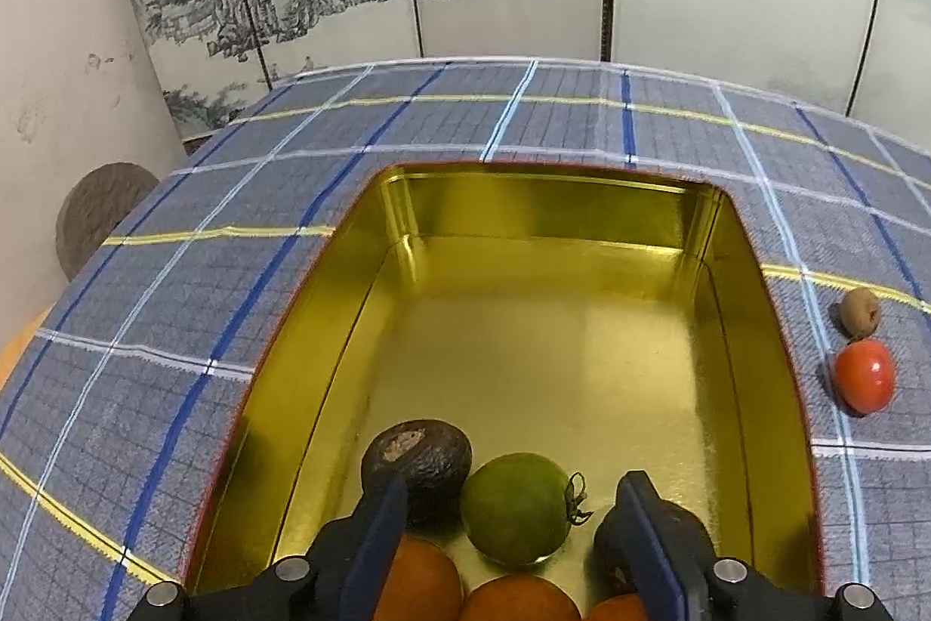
How far is it from the green fruit at pixel column 516, row 505 over to the dark fruit at pixel column 429, row 454? In cm, please.
3.4
I'd like to know the width of the green fruit at pixel column 516, row 505. In cm, please.
3.5
The green fruit at pixel column 516, row 505 is how far from the camera? In cm, please.
12.7
